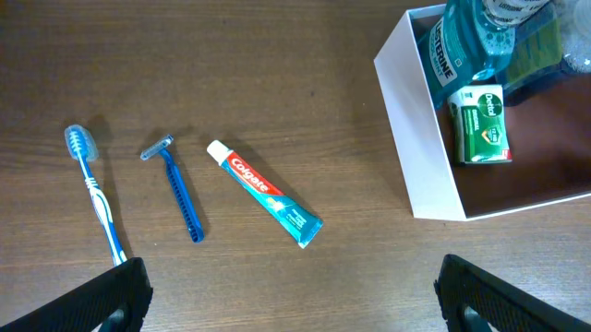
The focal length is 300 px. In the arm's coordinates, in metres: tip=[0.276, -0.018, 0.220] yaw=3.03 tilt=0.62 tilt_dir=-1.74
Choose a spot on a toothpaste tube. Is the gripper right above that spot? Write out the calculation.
Toothpaste tube: at (298, 221)
Going straight down, the gripper lands at: (286, 232)
Error right in the image ≈ 0.013 m
Error up in the image ≈ 0.012 m
Image right, in the arm's axes = (cos(yaw), sin(yaw)) = (cos(3.03), sin(3.03)) = (-0.994, 0.111)
Image up, in the arm's axes = (-sin(yaw), cos(yaw)) = (-0.111, -0.994)
Move = error right × image right + error up × image up = 0.013 × (-0.994, 0.111) + 0.012 × (-0.111, -0.994) = (-0.014, -0.010) m
New position = tip + move = (0.276, -0.018) + (-0.014, -0.010) = (0.262, -0.028) m
Distance to move = √((-0.014)² + (-0.010)²) = 0.017 m
Lined up (within 0.02 m)? 0.017 < 0.02, so yes
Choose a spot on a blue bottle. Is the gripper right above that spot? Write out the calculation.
Blue bottle: at (466, 45)
Going straight down, the gripper lands at: (286, 232)
Error right in the image ≈ 0.135 m
Error up in the image ≈ 0.149 m
Image right, in the arm's axes = (cos(yaw), sin(yaw)) = (cos(3.03), sin(3.03)) = (-0.994, 0.111)
Image up, in the arm's axes = (-sin(yaw), cos(yaw)) = (-0.111, -0.994)
Move = error right × image right + error up × image up = 0.135 × (-0.994, 0.111) + 0.149 × (-0.111, -0.994) = (-0.151, -0.133) m
New position = tip + move = (0.276, -0.018) + (-0.151, -0.133) = (0.125, -0.151) m
Distance to move = √((-0.151)² + (-0.133)²) = 0.201 m
Lined up (within 0.02 m)? 0.201 ≥ 0.02, so no
